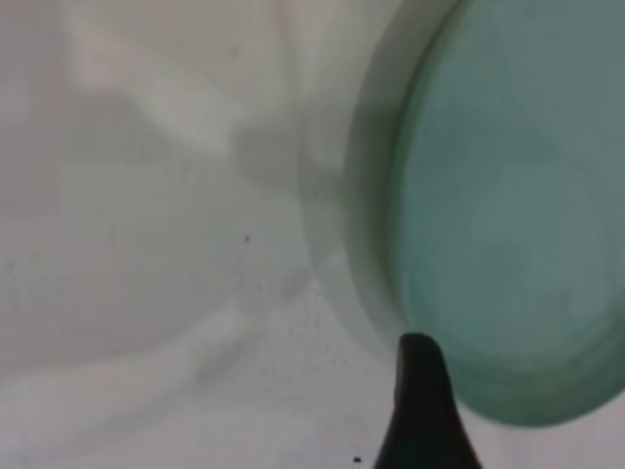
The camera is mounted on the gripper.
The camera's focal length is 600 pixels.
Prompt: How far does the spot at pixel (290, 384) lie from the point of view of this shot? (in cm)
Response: 20.8 centimetres

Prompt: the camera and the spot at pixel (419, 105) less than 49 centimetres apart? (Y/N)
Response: Y

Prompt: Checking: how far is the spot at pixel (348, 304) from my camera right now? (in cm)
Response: 21.0 centimetres

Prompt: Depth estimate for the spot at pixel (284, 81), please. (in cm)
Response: 17.6 centimetres

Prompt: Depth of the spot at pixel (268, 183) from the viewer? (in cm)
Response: 18.2 centimetres

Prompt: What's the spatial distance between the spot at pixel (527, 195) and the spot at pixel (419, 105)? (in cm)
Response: 6.5 centimetres

